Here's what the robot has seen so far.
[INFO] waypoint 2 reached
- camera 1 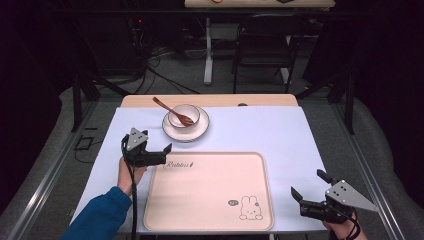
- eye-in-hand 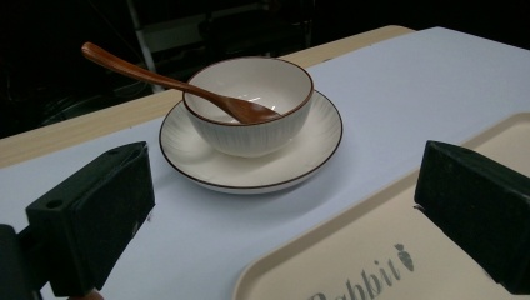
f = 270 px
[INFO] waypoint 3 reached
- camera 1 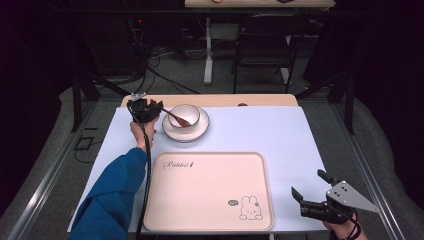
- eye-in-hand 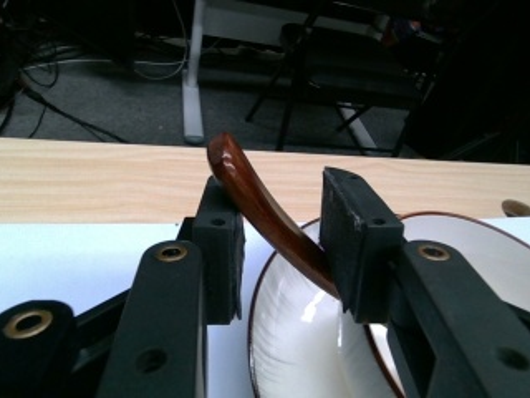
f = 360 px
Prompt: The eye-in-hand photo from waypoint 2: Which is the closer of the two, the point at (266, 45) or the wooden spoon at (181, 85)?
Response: the wooden spoon at (181, 85)

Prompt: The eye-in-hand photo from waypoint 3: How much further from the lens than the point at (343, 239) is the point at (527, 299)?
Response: 0.077 metres

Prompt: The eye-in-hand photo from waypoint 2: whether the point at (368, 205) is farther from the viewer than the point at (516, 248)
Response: yes

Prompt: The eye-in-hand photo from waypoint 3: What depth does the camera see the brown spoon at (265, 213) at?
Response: 0.091 metres

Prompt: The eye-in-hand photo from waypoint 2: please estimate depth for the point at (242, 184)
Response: 0.242 metres

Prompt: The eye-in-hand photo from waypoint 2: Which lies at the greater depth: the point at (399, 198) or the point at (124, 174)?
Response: the point at (399, 198)

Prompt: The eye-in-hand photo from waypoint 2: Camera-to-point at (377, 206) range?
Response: 0.224 metres

